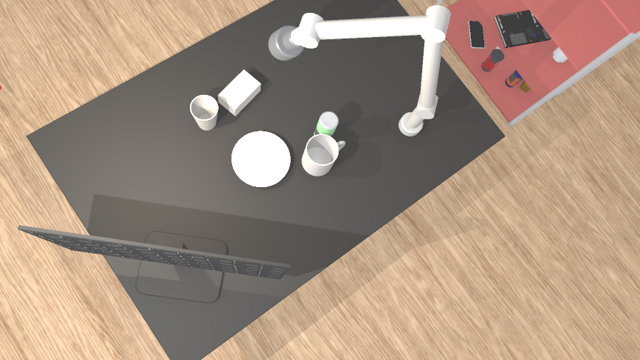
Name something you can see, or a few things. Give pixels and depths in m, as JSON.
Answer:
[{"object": "monitor", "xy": [166, 274], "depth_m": 1.377}, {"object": "box", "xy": [239, 93], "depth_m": 1.492}, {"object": "cup", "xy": [204, 111], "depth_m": 1.498}, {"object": "mug", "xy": [321, 154], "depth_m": 1.529}]

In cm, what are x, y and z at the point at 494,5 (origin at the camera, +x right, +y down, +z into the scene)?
(79.2, -79.2, 234.7)

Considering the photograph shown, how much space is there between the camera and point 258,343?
2106 mm

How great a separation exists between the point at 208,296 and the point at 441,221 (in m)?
1.30

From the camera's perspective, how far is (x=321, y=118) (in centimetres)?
141.8

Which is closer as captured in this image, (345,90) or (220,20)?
(345,90)

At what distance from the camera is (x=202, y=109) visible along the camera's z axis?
58.38 inches

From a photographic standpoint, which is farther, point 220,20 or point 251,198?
point 220,20

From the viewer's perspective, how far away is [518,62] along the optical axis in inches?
90.01

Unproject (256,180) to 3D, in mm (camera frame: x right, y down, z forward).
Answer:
(-180, 1, 1475)

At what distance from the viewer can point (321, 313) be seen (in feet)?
7.12

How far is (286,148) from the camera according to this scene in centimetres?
150.0

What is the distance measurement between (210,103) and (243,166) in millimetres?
200

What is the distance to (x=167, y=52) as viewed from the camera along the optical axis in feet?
7.79

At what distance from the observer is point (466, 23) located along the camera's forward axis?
2.63m

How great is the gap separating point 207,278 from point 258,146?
399 millimetres

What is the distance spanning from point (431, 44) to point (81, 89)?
172.5 centimetres

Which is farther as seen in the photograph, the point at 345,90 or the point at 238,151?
the point at 345,90
